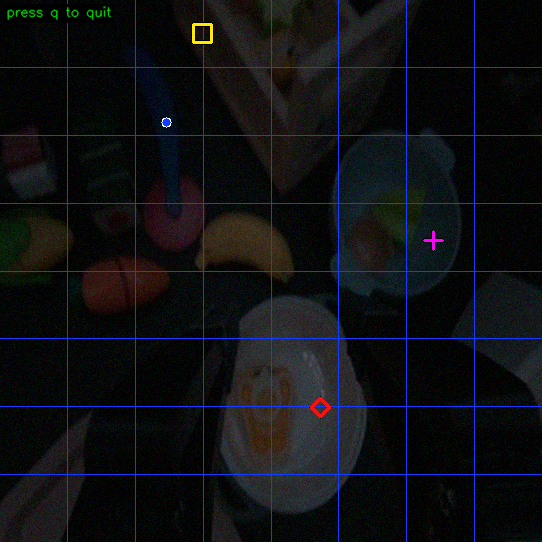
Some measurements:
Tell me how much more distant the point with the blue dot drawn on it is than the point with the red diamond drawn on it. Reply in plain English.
Approximately 0.059 m.
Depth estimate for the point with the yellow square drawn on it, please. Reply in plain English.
Its depth is about 0.346 m.
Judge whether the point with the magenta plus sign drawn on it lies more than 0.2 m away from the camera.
Yes.
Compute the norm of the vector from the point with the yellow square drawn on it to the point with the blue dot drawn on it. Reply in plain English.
Just about 0.081 m.
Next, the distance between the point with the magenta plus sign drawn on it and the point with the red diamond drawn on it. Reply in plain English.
My estimate is 0.155 m.
